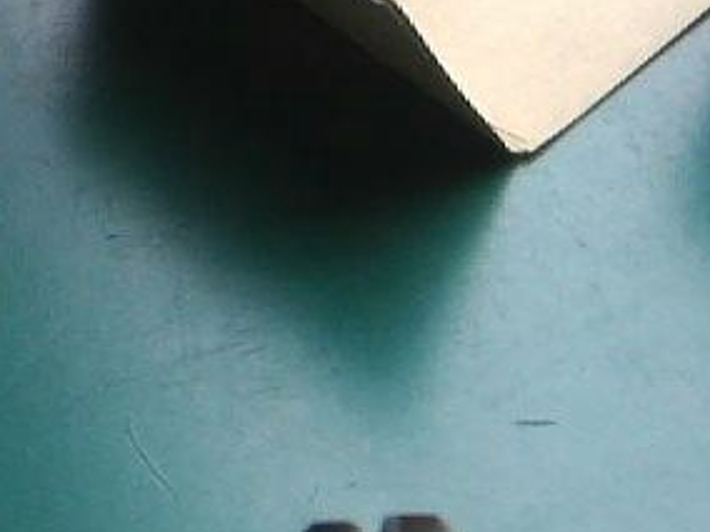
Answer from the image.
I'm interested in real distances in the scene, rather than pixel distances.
What's the as-the-crow-flies distance from point (548, 78) to point (666, 400)? A rough figure will do.
0.10 m

How far does point (631, 410) lie from the point of view of this shot? A rough figure will do.
0.28 m

For the log: distance between point (283, 43) and point (348, 348)? A rough figure will do.
0.10 m

